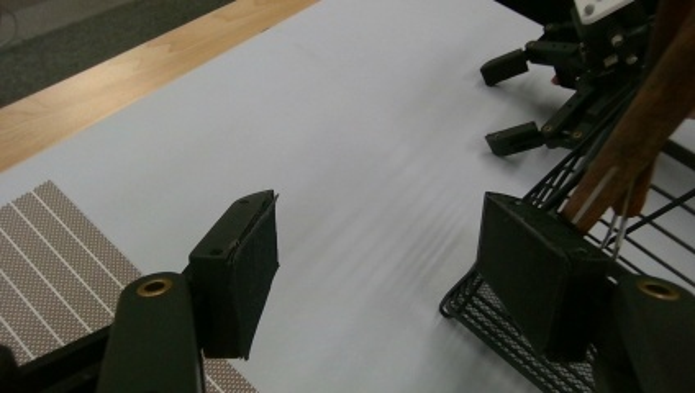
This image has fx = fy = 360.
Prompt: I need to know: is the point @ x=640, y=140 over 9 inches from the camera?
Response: Nope.

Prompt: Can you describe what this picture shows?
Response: Black gripper fingers reach over a white tabletop with a brown mat on the left, and a black wire basket and another robot gripper on the right.

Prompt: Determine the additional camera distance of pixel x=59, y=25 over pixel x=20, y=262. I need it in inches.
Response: That's about 42.4 inches.

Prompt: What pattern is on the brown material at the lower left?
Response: Thin pale stripes

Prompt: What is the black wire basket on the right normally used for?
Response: It is normally used for holding or storing things.

